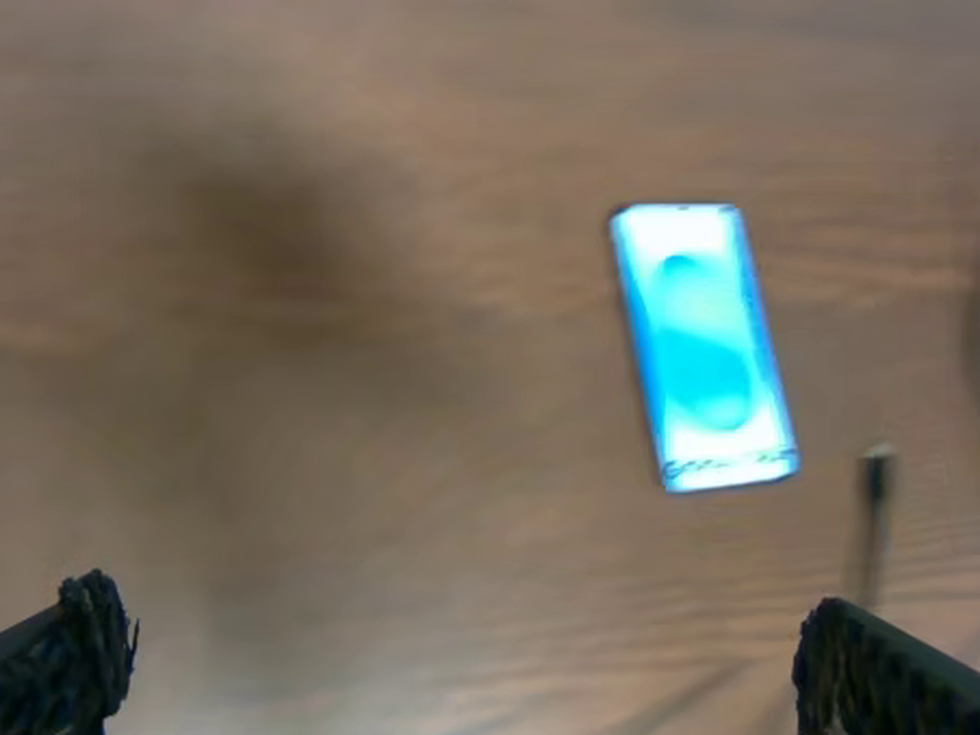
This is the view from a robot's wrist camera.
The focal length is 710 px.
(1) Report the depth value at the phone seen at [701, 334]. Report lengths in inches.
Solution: That's 14.7 in.
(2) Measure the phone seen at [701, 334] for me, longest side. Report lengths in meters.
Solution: It's 0.155 m long.
